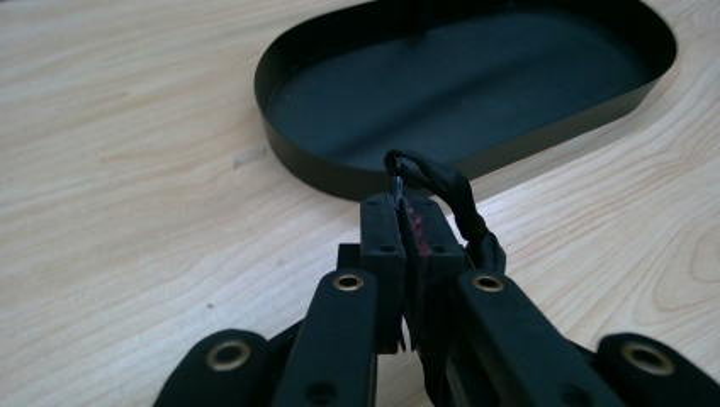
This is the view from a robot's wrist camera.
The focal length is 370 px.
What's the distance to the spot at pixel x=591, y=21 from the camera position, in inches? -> 12.1 inches or so.
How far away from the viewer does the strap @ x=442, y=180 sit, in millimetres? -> The camera is 124 millimetres from the strap @ x=442, y=180.
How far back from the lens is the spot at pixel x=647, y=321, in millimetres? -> I'd estimate 172 millimetres.
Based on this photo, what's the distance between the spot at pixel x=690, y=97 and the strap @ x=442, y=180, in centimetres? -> Roughly 26.1 centimetres.
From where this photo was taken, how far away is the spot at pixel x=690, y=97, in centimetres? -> 26.3 centimetres or so.
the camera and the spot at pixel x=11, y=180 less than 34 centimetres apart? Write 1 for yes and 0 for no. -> 1
